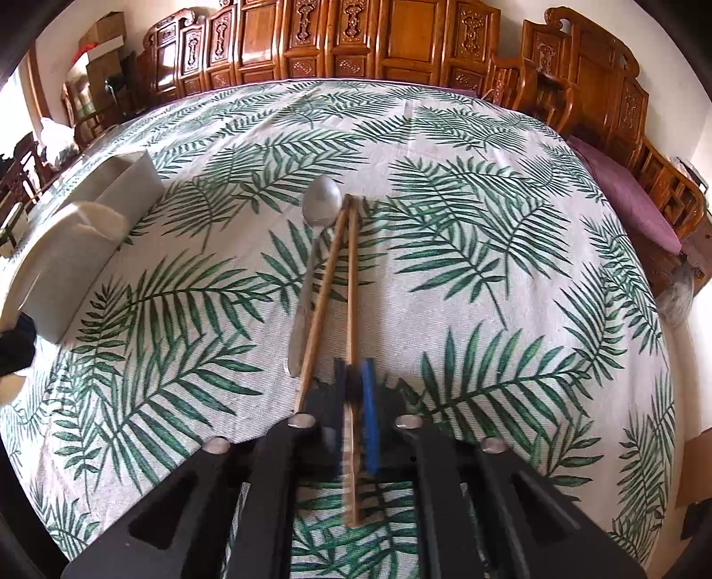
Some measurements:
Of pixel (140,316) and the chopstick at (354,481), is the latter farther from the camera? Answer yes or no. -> no
